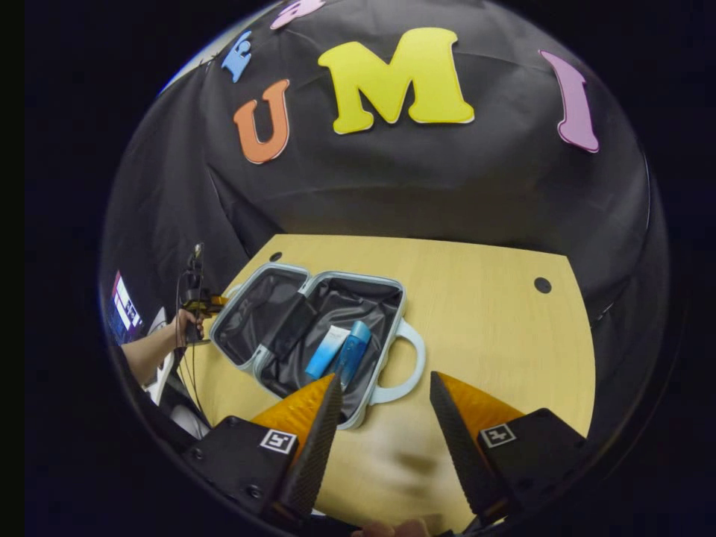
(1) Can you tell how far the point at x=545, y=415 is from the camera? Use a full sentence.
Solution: Measured from the camera, the point at x=545, y=415 is 5.7 cm away.
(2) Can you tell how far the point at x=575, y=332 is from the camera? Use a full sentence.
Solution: Measured from the camera, the point at x=575, y=332 is 34.4 cm away.
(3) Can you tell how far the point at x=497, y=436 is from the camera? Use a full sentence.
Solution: Measured from the camera, the point at x=497, y=436 is 5.5 cm away.
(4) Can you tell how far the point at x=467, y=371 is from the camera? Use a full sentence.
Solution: Measured from the camera, the point at x=467, y=371 is 37.4 cm away.
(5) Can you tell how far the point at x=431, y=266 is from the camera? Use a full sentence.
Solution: Measured from the camera, the point at x=431, y=266 is 61.3 cm away.
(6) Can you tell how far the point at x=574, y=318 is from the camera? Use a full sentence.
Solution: Measured from the camera, the point at x=574, y=318 is 36.9 cm away.
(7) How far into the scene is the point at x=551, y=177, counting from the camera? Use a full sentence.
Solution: From where the picture was taken, the point at x=551, y=177 is about 45.7 cm away.
